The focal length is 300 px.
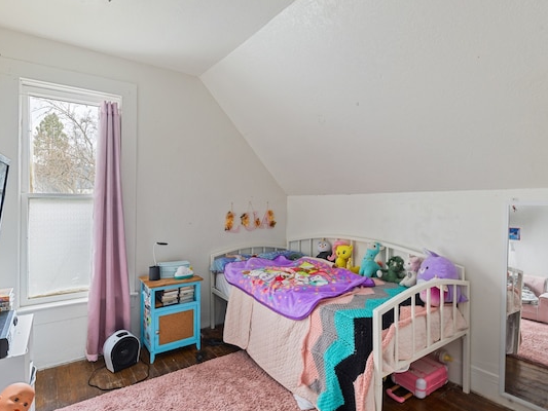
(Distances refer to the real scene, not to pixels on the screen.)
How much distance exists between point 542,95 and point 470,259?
1140 mm

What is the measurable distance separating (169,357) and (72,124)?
2095 millimetres

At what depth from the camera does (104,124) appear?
237cm

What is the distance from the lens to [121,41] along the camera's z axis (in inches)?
89.0

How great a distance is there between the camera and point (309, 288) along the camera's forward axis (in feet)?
7.24

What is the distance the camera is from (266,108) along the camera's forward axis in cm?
277

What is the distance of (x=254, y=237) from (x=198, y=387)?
171 centimetres

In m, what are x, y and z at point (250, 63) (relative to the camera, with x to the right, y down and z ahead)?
(-0.20, -1.15, 2.45)

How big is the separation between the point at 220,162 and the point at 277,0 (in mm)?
1667

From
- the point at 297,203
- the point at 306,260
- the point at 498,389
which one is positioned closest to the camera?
the point at 498,389

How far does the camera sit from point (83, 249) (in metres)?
2.44

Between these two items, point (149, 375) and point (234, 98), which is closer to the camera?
point (149, 375)

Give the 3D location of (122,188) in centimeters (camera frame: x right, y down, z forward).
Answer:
(-131, -15, 253)

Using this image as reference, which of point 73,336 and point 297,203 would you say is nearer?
point 73,336

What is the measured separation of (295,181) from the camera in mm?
3452

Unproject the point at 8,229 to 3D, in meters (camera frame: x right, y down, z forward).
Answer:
(-1.94, 0.18, 2.06)

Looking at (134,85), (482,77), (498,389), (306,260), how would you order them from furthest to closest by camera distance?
(306,260) > (134,85) > (498,389) > (482,77)

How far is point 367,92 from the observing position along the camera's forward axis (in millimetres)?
2087

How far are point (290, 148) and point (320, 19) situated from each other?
4.26 ft

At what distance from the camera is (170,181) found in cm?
282

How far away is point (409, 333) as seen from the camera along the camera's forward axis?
178 cm

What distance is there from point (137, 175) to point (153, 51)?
104 cm

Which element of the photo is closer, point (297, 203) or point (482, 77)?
point (482, 77)
